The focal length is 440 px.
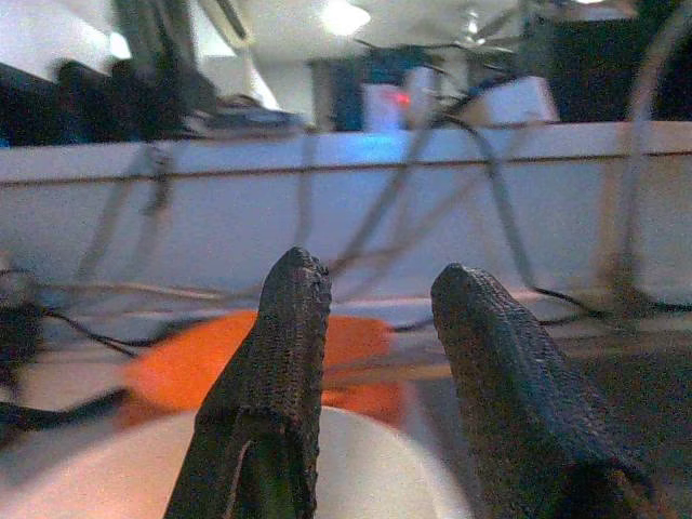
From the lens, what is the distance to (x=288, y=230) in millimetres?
509

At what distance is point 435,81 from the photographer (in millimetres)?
509

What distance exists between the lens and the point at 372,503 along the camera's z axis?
18.7 cm

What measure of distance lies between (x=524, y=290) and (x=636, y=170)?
0.178m

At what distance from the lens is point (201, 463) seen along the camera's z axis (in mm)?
60

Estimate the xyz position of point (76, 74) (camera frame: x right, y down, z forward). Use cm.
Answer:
(-34.3, -23.8, 53.5)

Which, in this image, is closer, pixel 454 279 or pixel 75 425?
pixel 454 279

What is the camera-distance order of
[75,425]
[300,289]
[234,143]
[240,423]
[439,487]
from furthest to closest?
[234,143]
[75,425]
[439,487]
[300,289]
[240,423]

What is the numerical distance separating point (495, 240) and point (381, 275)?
0.142 meters

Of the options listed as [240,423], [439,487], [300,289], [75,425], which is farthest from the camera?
[75,425]

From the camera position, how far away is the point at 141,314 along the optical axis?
0.526m

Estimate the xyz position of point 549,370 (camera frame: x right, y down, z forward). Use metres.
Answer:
(0.029, 0.015, 0.064)

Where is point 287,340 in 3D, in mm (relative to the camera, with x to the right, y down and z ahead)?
(-10, 12, 70)

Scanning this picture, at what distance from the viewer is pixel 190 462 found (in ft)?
0.197

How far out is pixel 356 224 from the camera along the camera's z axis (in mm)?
506

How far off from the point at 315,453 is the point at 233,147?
0.466 metres

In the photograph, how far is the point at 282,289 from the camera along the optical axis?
0.086 meters

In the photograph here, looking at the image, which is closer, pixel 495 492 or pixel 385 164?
pixel 495 492

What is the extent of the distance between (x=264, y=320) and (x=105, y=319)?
0.530 meters

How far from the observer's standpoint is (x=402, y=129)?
0.530 m

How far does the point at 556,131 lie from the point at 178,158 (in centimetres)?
42.5

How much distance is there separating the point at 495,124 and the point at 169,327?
1.429 feet

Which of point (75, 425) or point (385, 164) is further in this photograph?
point (385, 164)
